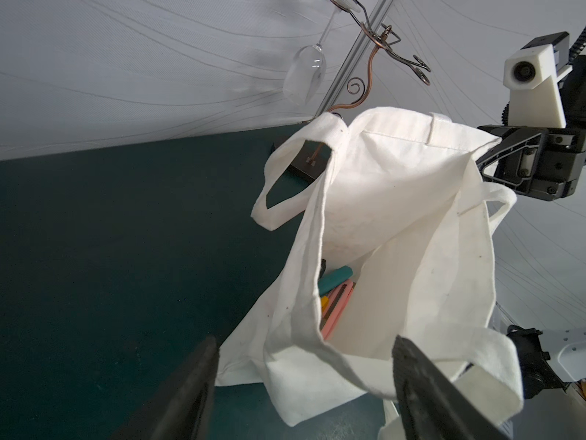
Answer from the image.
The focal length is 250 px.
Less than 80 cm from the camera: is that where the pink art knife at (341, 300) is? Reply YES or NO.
YES
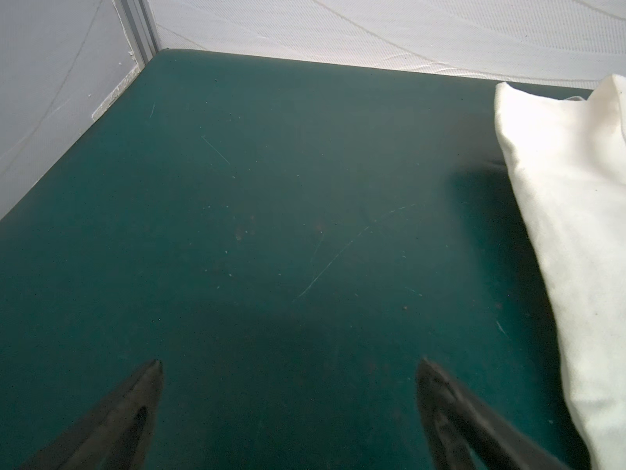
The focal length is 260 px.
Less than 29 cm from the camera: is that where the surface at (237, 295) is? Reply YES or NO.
YES
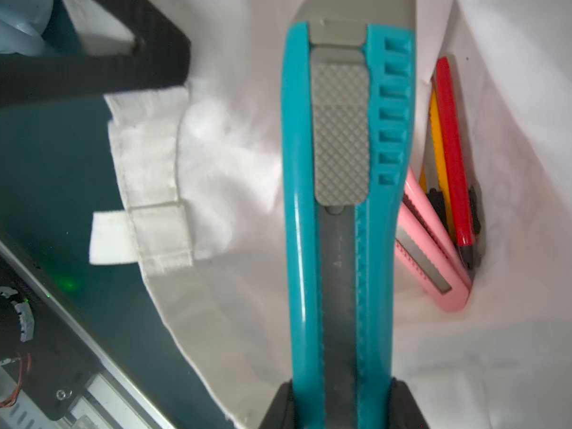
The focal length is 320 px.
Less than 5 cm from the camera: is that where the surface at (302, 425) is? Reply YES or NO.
NO
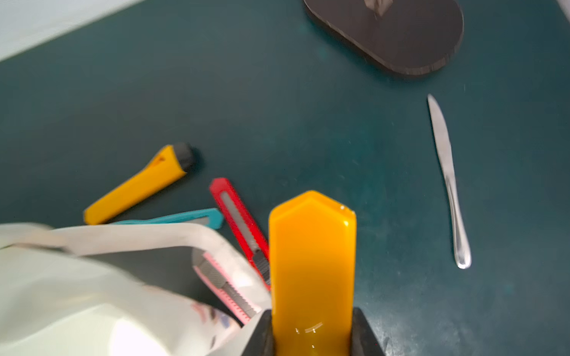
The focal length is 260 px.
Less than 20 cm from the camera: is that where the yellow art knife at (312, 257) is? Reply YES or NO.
YES
